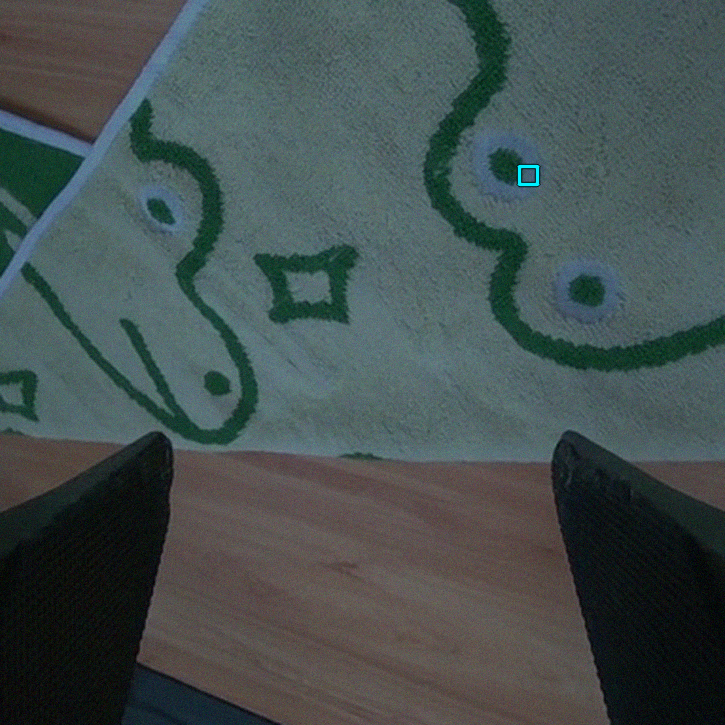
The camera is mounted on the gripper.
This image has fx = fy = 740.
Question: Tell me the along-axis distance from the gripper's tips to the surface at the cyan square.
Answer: 88 mm.

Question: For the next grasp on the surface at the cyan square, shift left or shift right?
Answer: Right.

